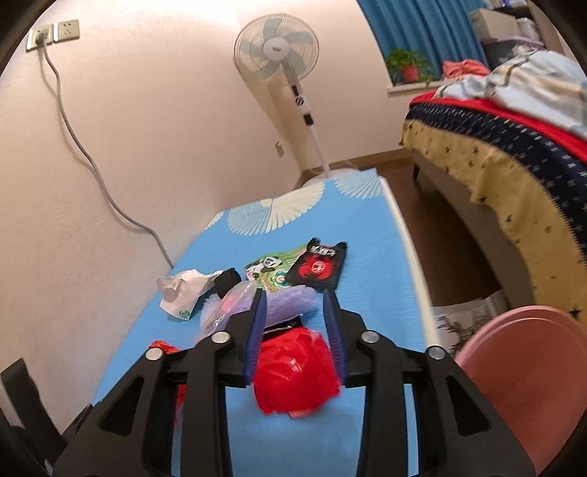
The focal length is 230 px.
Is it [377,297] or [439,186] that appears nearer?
[377,297]

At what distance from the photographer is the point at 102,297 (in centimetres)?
28.8

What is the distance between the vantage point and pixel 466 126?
1.170 feet

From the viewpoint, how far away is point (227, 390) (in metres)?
0.20

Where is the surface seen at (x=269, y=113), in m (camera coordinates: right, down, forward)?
(-0.140, -0.762, 1.197)

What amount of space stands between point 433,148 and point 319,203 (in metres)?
0.51

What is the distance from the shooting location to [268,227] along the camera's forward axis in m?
0.47

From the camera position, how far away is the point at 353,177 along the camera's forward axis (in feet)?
1.61

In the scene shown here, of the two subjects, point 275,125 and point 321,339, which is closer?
point 321,339

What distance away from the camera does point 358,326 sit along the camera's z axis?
0.282ft

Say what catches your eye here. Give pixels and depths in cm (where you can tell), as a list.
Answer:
- pink bin (525, 367)
- bed (495, 165)
- panda wrapper (272, 270): 31.3 cm
- black-and-red wrapper (317, 268): 29.3 cm

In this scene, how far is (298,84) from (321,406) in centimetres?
132.2

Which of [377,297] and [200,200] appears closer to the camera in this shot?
[377,297]

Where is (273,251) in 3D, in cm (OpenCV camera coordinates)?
(-3.5, 1.8, 38.7)

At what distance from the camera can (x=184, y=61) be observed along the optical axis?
1.732 ft

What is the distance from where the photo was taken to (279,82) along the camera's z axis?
100.6 centimetres

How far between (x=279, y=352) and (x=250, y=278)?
15.1 centimetres

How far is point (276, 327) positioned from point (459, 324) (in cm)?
46.6
